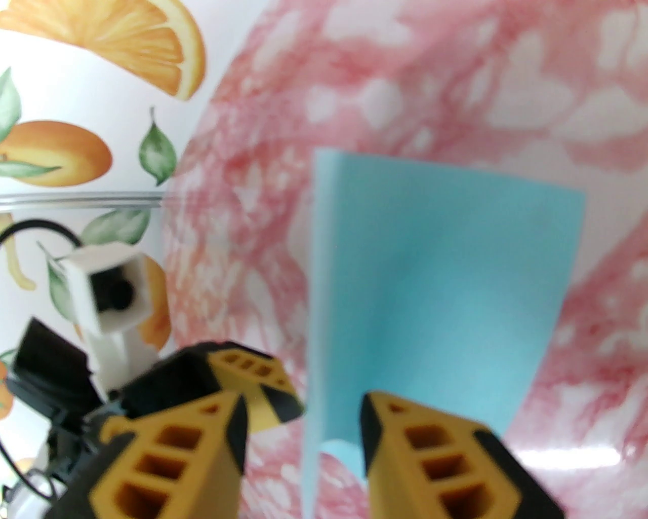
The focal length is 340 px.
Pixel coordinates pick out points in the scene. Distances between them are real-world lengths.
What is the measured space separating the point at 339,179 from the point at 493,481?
170mm

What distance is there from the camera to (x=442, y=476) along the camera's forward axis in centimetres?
6.0

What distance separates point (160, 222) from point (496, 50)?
798mm

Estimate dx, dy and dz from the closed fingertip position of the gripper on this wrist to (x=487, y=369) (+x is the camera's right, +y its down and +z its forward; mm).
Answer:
(71, 0, 25)

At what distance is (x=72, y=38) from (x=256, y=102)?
0.859ft

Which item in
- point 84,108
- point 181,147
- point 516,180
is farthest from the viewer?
point 181,147

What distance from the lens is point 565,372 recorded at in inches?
3.34

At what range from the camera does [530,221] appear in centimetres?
10.0

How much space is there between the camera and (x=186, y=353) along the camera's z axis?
19.5 centimetres

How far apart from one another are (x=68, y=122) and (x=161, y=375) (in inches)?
18.59

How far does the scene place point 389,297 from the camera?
162mm

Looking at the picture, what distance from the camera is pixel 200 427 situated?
0.070 metres

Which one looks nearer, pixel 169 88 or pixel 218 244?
pixel 218 244

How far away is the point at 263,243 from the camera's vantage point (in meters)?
0.276

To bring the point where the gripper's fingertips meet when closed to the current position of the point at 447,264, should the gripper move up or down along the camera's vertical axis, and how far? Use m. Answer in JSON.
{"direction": "up", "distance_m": 0.042}

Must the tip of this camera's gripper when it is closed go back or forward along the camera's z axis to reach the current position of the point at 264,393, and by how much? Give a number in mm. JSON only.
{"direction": "forward", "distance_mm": 73}

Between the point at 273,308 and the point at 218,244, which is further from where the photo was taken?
the point at 218,244

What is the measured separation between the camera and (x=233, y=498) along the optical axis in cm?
7.0

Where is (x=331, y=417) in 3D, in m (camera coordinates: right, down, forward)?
(0.017, 0.112, 0.204)

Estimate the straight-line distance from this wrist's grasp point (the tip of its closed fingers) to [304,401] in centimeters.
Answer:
15.7

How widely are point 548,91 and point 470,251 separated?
72 mm

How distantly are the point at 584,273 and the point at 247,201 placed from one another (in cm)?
26.6

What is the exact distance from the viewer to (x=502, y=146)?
107 millimetres

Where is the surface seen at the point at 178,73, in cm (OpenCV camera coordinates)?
(-17.2, -23.7, 38.7)

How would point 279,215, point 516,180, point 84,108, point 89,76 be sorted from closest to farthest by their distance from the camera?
1. point 516,180
2. point 279,215
3. point 89,76
4. point 84,108

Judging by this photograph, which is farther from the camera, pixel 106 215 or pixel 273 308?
pixel 106 215

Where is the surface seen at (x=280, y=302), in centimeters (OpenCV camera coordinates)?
(-1.9, 4.1, 25.6)
